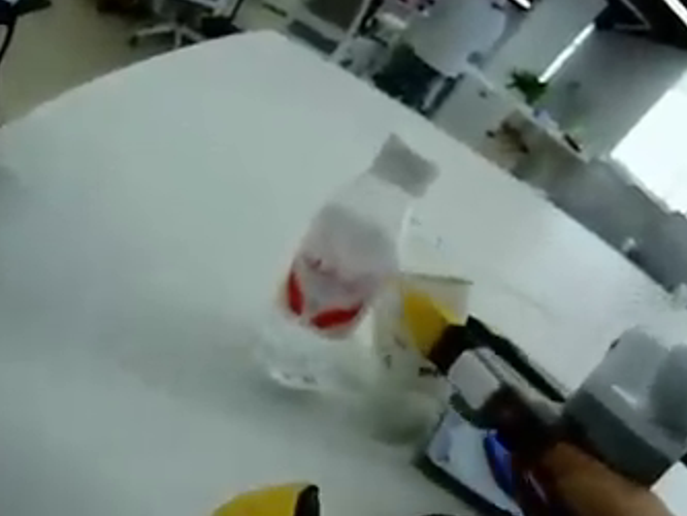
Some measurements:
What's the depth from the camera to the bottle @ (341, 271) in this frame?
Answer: I'd say 22.9cm.
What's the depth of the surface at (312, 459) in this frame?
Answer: I'd say 25.3cm.
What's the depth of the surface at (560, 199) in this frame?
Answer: I'd say 214.9cm.
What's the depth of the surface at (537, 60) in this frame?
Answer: I'd say 485.0cm.
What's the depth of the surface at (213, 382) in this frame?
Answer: I'd say 26.5cm.
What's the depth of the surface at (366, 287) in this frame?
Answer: I'd say 23.6cm.
